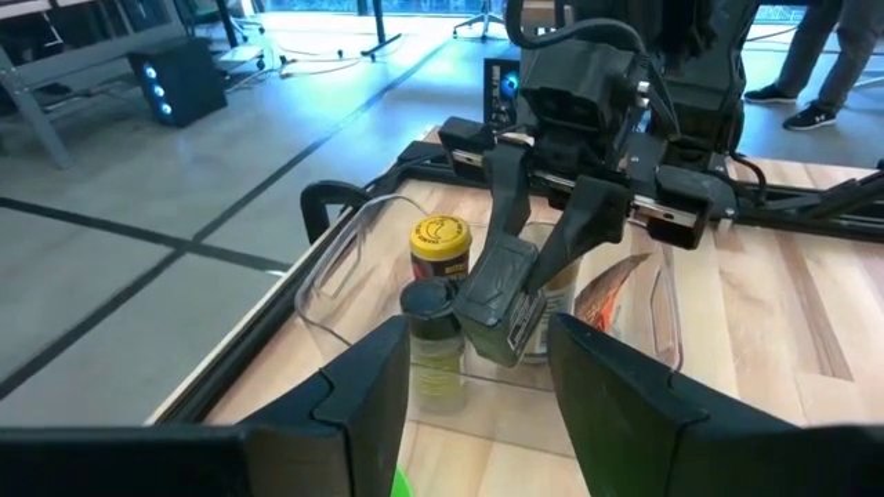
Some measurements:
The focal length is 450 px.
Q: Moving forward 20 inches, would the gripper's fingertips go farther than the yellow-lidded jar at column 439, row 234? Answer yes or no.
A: Yes.
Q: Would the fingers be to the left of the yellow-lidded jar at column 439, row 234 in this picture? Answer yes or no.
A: No.
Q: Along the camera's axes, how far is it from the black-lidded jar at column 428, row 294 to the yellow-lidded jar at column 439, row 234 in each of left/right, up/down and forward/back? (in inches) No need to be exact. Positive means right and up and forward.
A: (+0, +2, +2)
